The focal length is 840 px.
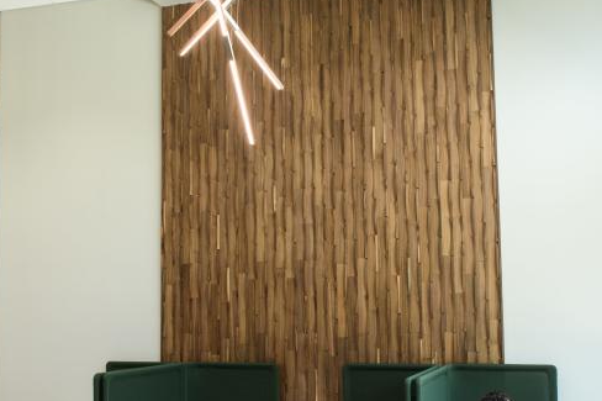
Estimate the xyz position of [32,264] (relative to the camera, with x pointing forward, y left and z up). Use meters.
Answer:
(7.91, 2.57, -0.61)

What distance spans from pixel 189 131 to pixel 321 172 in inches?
51.5

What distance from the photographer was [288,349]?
703 cm

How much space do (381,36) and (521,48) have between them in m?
1.14

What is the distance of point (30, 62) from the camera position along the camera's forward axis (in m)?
8.14

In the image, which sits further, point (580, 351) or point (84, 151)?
point (84, 151)

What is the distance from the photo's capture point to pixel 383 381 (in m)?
6.67

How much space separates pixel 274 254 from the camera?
7.16m

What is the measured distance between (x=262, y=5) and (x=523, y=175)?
2.72 m

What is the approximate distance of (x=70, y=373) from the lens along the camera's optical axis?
7628 millimetres

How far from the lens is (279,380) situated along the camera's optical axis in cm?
699

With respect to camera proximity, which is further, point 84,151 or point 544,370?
point 84,151

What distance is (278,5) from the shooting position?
743cm

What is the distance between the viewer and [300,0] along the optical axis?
7376 mm

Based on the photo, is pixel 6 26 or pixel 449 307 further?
pixel 6 26

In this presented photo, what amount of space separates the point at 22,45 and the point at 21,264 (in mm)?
2154

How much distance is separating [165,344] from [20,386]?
156cm

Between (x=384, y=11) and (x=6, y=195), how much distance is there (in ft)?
13.1

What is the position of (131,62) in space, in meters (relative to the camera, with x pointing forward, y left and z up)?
(7.80, 1.58, 1.29)

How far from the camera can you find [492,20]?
6.86 m

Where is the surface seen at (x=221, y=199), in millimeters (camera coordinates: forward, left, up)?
(7369, 704, 9)
